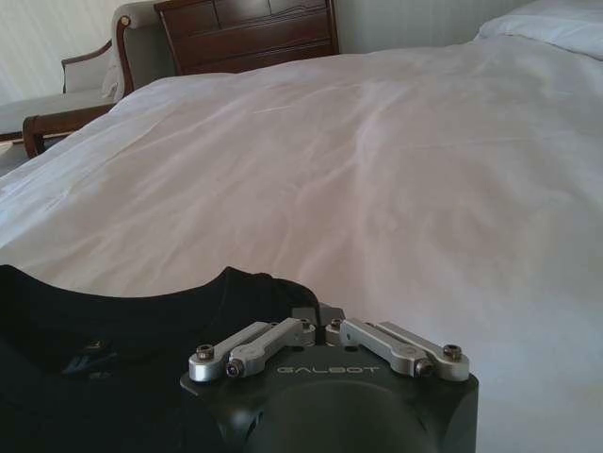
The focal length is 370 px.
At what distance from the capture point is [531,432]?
17.3 centimetres

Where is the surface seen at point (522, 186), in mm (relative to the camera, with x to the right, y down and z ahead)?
(199, -38, 324)

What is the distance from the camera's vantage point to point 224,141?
569mm

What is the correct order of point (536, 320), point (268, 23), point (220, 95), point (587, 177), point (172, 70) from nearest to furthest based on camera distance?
point (536, 320) → point (587, 177) → point (220, 95) → point (268, 23) → point (172, 70)

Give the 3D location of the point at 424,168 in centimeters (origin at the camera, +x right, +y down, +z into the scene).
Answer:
(13.0, -6.3, 37.6)

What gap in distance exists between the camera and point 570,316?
216 mm

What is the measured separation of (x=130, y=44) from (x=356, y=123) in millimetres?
2329

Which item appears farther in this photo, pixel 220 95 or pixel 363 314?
pixel 220 95

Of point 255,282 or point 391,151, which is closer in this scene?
point 255,282

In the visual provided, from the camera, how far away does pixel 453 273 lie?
0.850 ft

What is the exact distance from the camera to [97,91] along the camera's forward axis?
9.480 feet

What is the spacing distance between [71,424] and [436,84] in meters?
0.64

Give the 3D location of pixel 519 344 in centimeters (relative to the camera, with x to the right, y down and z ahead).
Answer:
(12.6, 6.5, 20.8)

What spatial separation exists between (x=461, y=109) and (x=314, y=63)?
575 millimetres

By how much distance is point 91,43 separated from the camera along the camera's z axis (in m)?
2.96

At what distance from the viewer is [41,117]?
4.322 feet

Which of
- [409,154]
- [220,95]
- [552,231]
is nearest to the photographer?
[552,231]

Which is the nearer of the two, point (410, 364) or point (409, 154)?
point (410, 364)

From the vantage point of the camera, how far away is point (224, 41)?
241.1cm

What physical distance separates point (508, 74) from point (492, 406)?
0.61 m

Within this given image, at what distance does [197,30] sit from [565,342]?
270.7cm

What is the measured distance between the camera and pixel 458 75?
64.2 cm

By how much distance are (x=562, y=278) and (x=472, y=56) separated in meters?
0.73
